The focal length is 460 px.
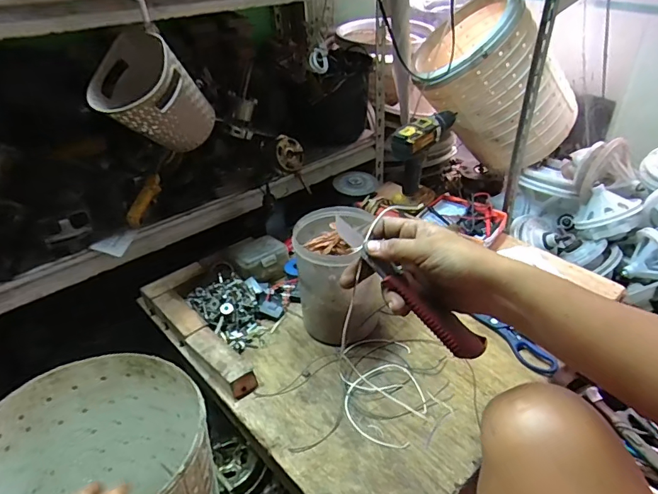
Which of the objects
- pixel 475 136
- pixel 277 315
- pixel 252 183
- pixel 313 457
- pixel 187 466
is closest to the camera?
pixel 187 466

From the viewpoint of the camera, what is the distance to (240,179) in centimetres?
96.6

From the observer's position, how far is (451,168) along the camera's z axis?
50.68 inches

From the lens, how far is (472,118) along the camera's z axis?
39.72 inches

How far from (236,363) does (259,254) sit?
228 mm

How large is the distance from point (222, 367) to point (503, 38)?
805 mm

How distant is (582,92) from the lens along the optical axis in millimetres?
1118

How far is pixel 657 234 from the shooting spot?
889mm

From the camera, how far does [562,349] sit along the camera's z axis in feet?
1.095

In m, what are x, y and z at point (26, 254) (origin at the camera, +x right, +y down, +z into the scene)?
(-0.494, 0.013, 0.796)

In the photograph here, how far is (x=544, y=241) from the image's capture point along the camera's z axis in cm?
100.9

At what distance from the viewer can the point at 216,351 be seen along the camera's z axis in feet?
2.262

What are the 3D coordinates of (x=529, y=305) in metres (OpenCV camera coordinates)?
(0.155, 0.045, 0.338)

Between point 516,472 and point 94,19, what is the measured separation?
2.530 ft

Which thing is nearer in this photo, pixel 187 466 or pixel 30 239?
pixel 187 466

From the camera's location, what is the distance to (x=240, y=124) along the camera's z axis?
1.011 m

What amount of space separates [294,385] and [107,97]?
49.4 cm

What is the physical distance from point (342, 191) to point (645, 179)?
68.3 cm

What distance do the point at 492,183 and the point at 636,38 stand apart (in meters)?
0.482

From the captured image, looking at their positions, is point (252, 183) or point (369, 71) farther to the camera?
point (369, 71)

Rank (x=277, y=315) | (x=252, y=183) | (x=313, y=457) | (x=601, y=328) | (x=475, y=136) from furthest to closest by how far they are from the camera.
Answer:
(x=475, y=136) → (x=252, y=183) → (x=277, y=315) → (x=313, y=457) → (x=601, y=328)

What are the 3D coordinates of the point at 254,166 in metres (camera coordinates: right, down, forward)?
(-0.160, -0.176, 1.006)

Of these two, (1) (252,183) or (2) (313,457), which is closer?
(2) (313,457)
